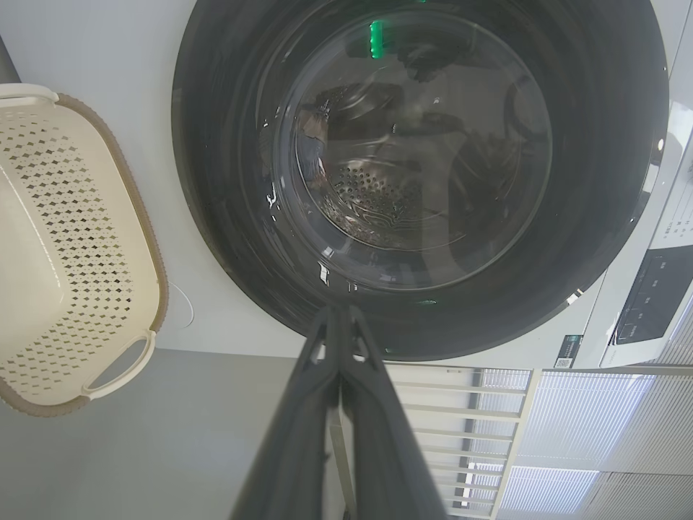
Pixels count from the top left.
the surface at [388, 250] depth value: 0.446 meters.
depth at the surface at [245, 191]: 0.376 meters.
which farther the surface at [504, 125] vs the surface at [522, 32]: The surface at [504, 125].
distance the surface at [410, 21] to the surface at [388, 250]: 0.245 meters.
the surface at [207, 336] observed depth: 0.555 meters.
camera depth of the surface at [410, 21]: 0.310 meters.
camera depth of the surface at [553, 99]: 0.309 meters.
